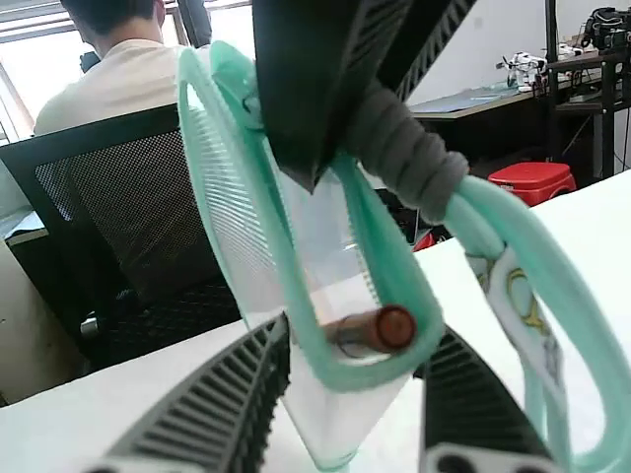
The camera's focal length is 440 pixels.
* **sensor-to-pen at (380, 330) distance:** 9.9 cm
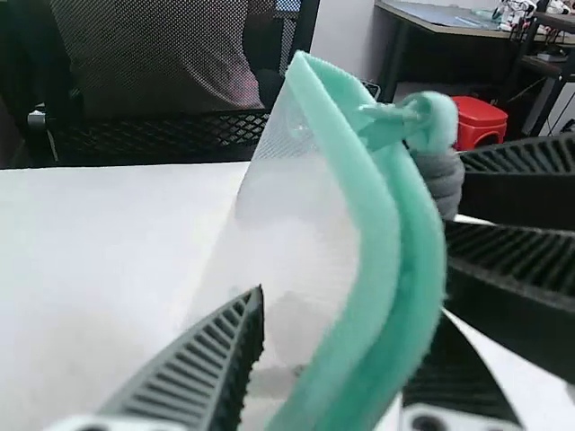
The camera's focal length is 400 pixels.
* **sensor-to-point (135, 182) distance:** 44.6 cm
